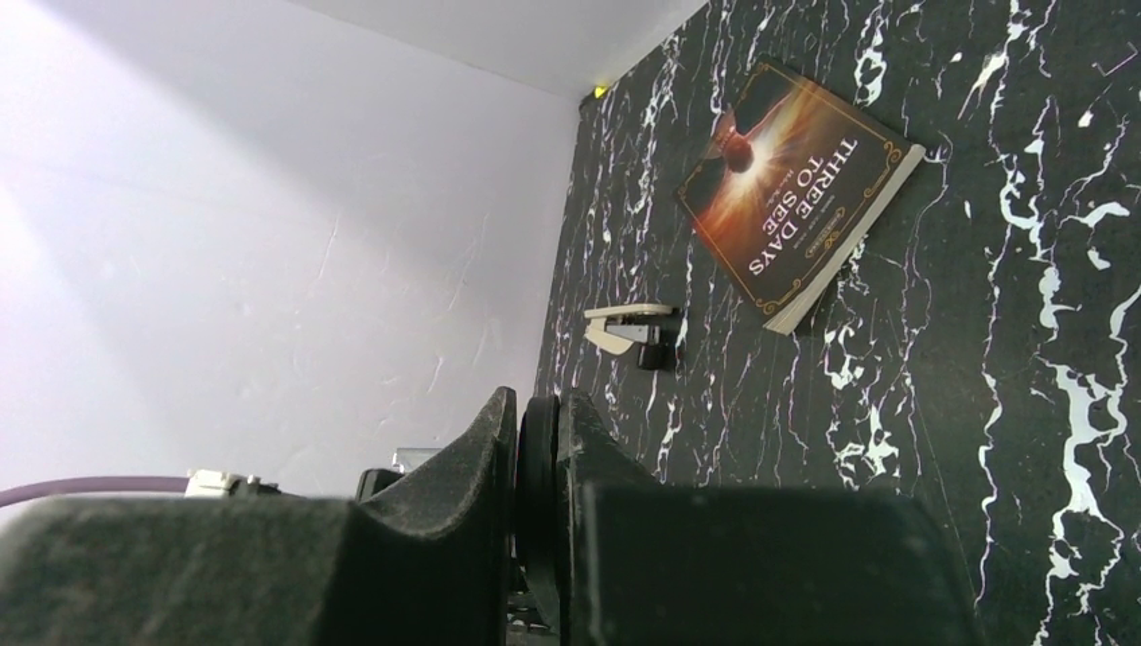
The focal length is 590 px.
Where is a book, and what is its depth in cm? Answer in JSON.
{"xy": [798, 175], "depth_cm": 42.2}
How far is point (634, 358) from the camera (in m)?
0.617
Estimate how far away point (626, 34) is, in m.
0.744
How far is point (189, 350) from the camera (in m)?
0.753
